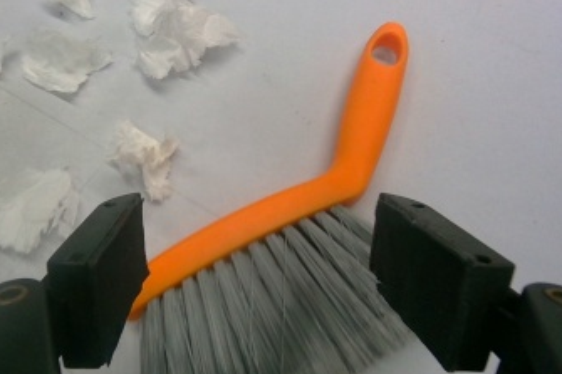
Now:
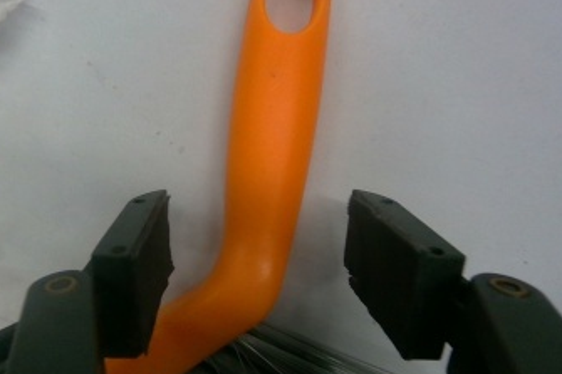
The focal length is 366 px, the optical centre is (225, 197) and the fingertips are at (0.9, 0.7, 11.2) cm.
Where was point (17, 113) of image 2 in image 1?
[217, 91]
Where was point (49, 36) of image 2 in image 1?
[244, 60]
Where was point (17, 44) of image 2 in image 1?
[225, 61]
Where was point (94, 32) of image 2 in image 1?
[269, 62]
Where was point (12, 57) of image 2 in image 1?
[221, 67]
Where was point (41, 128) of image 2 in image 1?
[228, 100]
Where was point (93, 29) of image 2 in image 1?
[269, 60]
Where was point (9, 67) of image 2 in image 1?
[218, 71]
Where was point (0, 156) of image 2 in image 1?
[202, 110]
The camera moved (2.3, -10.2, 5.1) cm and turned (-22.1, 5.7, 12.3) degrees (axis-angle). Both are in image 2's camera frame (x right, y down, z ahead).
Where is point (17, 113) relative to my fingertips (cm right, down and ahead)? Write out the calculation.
In image 1: (217, 91)
Lens distortion: small
Corrected for the turn = (217, 91) rotated by (22.1, -5.7, -12.3) degrees = (129, -83)
Shift in y = -83 - 113 = -196 px
Pixels from centre = -83 - 197 = -280 px
Depth = (focal length × move down - pixels from centre × move ahead) / shift = (366 × (-10.2) - (-280) × 5.1) / (-196) = (-3733.2 - (-1428)) / (-196) = -2305.2 / (-196) = 11.8 cm
Right of the camera = (x - centre x) × depth / focal length = (17 - 225) × 11.8 / 366 = -6.7 cm
Down from the camera = (y - centre y) × depth / focal length = (113 - 197) × 11.8 / 366 = -2.7 cm
From the fingertips = (right, down, depth) - fingertips = (-6.7, -2.7, 11.8) - (0.9, 0.7, 11.2) = (-7.6, -3.4, 0.6) cm
Is that point where the fingertips would close? no
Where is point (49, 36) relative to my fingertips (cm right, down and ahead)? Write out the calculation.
In image 1: (244, 60)
Lens distortion: small
Corrected for the turn = (244, 60) rotated by (22.1, -5.7, -12.3) degrees = (152, -137)
Shift in y = -137 - 36 = -173 px
Pixels from centre = -137 - 197 = -334 px
Depth = (focal length × move down - pixels from centre × move ahead) / shift = (366 × (-10.2) - (-334) × 5.1) / (-173) = (-3733.2 - (-1703.4)) / (-173) = -2029.8 / (-173) = 11.7 cm
Right of the camera = (x - centre x) × depth / focal length = (49 - 225) × 11.7 / 366 = -5.6 cm
Down from the camera = (y - centre y) × depth / focal length = (36 - 197) × 11.7 / 366 = -5.1 cm
From the fingertips = (right, down, depth) - fingertips = (-5.6, -5.1, 11.7) - (0.9, 0.7, 11.2) = (-6.5, -5.8, 0.5) cm
Is that point where the fingertips would close? no
